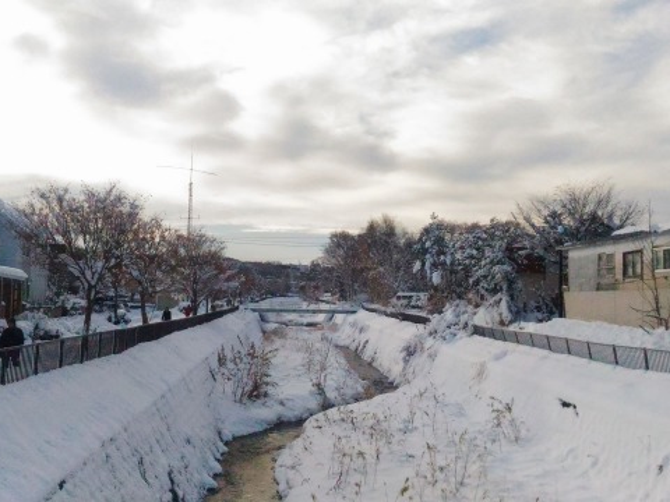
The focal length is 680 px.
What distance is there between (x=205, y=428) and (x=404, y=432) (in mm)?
5267

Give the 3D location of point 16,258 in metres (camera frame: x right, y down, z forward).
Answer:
(-23.10, 0.56, 48.80)

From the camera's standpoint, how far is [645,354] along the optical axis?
16660mm

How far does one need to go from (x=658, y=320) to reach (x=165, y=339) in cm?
1973

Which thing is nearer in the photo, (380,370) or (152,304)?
(380,370)

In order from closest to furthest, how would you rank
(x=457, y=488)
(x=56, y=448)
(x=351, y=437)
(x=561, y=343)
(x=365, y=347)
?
(x=56, y=448) < (x=457, y=488) < (x=351, y=437) < (x=561, y=343) < (x=365, y=347)

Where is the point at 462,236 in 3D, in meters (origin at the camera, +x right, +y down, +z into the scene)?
(8.64, -0.99, 46.62)

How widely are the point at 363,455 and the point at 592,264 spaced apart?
79.6 ft

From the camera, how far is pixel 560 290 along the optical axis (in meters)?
43.3

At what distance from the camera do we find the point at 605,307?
3322cm

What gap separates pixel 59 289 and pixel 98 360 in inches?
1796

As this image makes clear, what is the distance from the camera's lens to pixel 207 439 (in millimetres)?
17480

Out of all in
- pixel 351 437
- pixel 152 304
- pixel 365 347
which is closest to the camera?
pixel 351 437

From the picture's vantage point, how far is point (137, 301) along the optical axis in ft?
242

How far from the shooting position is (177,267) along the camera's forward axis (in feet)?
152

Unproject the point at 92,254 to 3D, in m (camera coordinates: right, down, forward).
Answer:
(-9.61, 0.14, 26.82)

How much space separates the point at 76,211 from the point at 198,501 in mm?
16899

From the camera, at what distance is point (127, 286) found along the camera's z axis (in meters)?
41.6

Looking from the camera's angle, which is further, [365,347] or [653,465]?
[365,347]

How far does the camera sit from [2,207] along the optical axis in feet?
99.7

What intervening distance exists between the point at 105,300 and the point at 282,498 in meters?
49.8

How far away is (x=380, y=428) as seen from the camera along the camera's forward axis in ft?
57.6

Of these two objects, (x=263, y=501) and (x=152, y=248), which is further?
(x=152, y=248)
